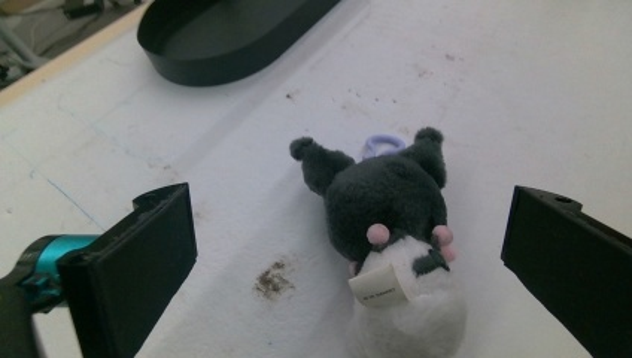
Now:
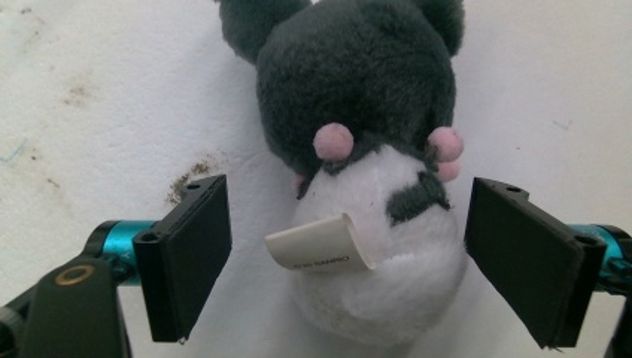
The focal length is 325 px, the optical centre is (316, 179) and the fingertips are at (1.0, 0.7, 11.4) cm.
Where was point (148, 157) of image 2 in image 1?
[241, 258]
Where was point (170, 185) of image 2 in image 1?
[256, 278]
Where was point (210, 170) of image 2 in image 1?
[285, 266]
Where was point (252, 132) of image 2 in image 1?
[315, 239]
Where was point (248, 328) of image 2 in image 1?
out of view
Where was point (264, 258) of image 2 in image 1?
[326, 330]
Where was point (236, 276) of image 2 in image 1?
[305, 345]
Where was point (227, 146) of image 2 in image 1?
[297, 250]
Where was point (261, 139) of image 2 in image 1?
[323, 243]
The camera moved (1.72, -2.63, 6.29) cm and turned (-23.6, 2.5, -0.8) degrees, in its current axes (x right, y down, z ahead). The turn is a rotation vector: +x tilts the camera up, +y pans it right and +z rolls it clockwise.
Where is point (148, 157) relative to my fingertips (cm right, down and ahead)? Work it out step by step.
Same point in image 1: (241, 258)
Lens distortion: small
With the camera's turn undone = (241, 258) rotated by (23.6, -2.5, 0.8) degrees = (227, 121)
Disparity in x = 227 - 148 = 79 px
Pixels from centre = 227 - 316 = -89 px
Depth = (focal length * move right - pixels from centre * move ahead) / disparity = (325 * 1.72 - (-89) * 6.29) / 79 = (559 - (-559.81)) / 79 = 1118.81 / 79 = 14.2 cm
Right of the camera = (x - centre x) * depth / focal length = (148 - 316) * 14.2 / 325 = -7.3 cm
Down from the camera = (y - centre y) * depth / focal length = (157 - 179) * 14.2 / 325 = -1.0 cm
Offset = (right, down, depth) - fingertips = (-7.3, -1.0, 14.2) - (1.0, 0.7, 11.4) = (-8.3, -1.7, 2.8) cm
Would the fingertips close on that exact spot? no
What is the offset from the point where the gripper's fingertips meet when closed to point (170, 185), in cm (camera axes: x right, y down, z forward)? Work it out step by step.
Same point in image 1: (256, 278)
Lens distortion: small
With the camera's turn undone = (256, 278) rotated by (23.6, -2.5, 0.8) degrees = (243, 140)
Disparity in x = 243 - 170 = 73 px
Pixels from centre = 243 - 316 = -73 px
Depth = (focal length * move right - pixels from centre * move ahead) / disparity = (325 * 1.72 - (-73) * 6.29) / 73 = (559 - (-459.17)) / 73 = 1018.17 / 73 = 13.9 cm
Right of the camera = (x - centre x) * depth / focal length = (170 - 316) * 13.9 / 325 = -6.2 cm
Down from the camera = (y - centre y) * depth / focal length = (185 - 179) * 13.9 / 325 = 0.3 cm
Offset = (right, down, depth) - fingertips = (-6.2, 0.3, 13.9) - (1.0, 0.7, 11.4) = (-7.2, -0.4, 2.5) cm
Would the fingertips close on that exact spot? no
